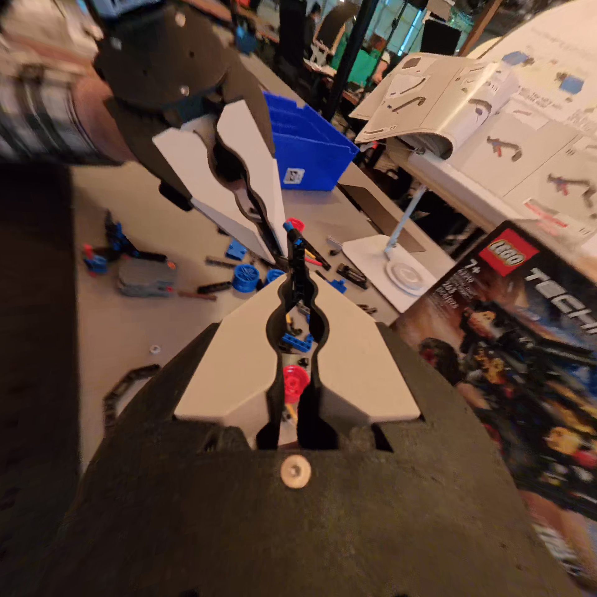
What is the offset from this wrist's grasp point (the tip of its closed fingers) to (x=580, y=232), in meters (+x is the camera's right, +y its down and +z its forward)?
(0.295, -0.054, 0.111)

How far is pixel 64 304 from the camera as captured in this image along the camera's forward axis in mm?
212

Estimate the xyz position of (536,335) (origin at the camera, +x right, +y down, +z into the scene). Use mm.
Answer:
(194, 30, 204)

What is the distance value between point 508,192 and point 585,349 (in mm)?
203

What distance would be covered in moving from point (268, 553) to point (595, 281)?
25.9 centimetres

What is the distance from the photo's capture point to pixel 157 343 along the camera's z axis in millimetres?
233

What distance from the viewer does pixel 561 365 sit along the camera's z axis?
0.19 m

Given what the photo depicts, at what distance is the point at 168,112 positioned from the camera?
15.2 cm

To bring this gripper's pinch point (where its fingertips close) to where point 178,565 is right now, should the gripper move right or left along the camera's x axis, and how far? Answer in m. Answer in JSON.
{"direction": "left", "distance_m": 0.019}

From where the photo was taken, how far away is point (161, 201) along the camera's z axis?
355 millimetres

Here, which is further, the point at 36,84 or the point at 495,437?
the point at 495,437

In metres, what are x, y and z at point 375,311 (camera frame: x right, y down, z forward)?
(0.111, 0.019, 0.359)

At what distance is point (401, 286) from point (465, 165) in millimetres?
186

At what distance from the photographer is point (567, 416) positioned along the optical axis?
195mm

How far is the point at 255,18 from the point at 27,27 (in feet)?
14.93

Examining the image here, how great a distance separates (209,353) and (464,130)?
37.8 centimetres

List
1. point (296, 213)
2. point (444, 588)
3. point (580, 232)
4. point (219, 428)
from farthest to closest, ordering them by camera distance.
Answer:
point (296, 213) > point (580, 232) > point (219, 428) > point (444, 588)

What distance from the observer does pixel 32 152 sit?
0.737 ft

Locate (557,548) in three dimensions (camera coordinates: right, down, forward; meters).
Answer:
(0.219, 0.211, 0.212)

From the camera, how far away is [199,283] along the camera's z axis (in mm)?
292

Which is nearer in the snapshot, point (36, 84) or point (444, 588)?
point (444, 588)

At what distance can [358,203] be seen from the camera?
1.988 ft

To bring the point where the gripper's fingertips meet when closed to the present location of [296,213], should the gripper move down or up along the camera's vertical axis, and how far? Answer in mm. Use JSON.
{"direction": "up", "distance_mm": 144}

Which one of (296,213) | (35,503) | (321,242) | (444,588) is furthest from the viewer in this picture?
(296,213)

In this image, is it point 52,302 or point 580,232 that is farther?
point 580,232

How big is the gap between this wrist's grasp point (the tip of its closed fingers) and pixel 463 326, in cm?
19.5

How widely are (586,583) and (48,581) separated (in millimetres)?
363
